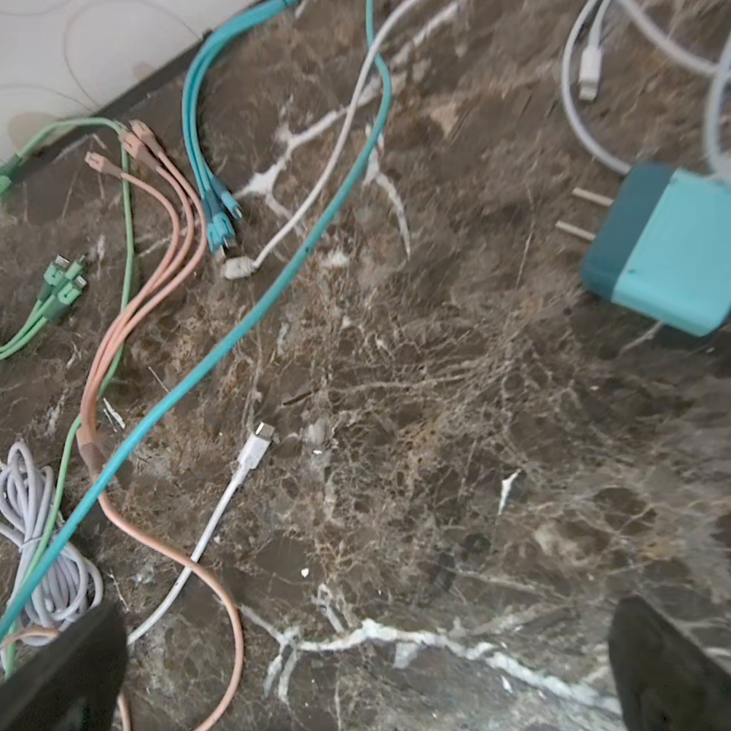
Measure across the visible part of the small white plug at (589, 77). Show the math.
Real size: about 2.1 cm
Endpoints: (587, 100), (592, 45)
Size in the image = sqrt((592 - 587)^2 + (100 - 45)^2) = 55 px
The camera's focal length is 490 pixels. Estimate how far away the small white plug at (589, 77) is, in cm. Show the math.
Depth = focal length * real size / size in the image = 490 * 2.1 / 55 = 18.7 cm
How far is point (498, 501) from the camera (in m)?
0.194
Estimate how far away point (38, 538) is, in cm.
28.9
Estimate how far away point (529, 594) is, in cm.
18.5
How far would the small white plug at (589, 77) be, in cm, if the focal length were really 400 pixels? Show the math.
Depth = focal length * real size / size in the image = 400 * 2.1 / 55 = 15.3 cm
